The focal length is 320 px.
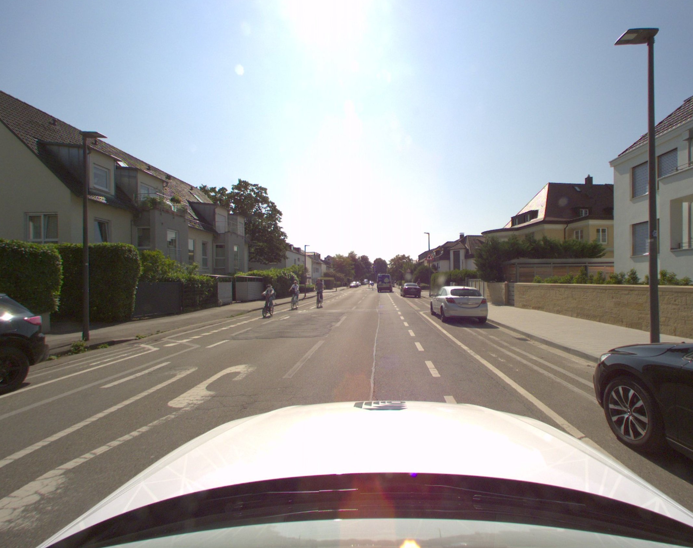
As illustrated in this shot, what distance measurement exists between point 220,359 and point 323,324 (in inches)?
203

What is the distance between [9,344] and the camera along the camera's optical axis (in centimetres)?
554

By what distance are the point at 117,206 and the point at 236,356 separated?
687 inches

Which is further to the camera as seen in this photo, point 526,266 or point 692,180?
point 526,266

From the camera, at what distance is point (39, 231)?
18.1m

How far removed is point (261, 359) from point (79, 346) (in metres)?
5.63

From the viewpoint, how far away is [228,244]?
30688mm

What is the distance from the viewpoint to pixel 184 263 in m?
24.1

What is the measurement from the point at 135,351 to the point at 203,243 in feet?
77.5

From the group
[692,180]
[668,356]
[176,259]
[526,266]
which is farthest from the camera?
[176,259]

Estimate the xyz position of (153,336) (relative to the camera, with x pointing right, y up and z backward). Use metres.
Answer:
(-6.22, -2.02, -10.92)

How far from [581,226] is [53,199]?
126 feet

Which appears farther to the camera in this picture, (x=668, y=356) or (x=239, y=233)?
(x=239, y=233)

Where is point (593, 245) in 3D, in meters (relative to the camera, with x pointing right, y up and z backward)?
(16.07, 1.84, -19.10)

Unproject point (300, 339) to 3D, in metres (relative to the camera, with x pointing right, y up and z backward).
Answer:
(-1.17, -1.73, -8.59)

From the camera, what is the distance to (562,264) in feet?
64.5

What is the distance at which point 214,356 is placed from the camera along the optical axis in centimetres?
694

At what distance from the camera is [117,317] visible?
13940mm

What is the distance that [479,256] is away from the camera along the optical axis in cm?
2102

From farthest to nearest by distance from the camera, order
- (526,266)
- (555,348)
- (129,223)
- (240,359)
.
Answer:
(129,223) → (526,266) → (555,348) → (240,359)

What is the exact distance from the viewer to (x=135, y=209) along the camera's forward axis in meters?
21.0

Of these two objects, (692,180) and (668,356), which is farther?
(692,180)

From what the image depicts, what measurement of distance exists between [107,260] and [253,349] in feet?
32.6
